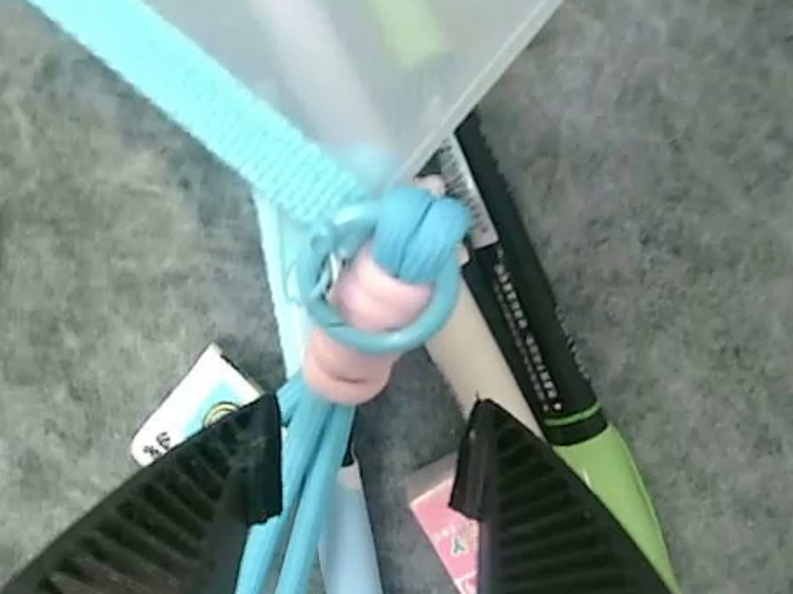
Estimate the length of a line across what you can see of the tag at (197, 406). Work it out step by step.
Real span: about 2.7 cm
Edge pixels: (140, 464), (235, 369)
Span in pixels = sqrt((235 - 140)^2 + (464 - 369)^2) = 134 px
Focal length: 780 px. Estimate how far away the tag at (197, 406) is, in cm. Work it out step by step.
Distance = focal length * real span / span in pixels = 780 * 2.7 / 134 = 15.7 cm
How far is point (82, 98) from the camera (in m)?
0.151
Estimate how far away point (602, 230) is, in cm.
15.4
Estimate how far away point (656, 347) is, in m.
0.156
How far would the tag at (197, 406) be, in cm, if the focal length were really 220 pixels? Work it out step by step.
Distance = focal length * real span / span in pixels = 220 * 2.7 / 134 = 4.4 cm
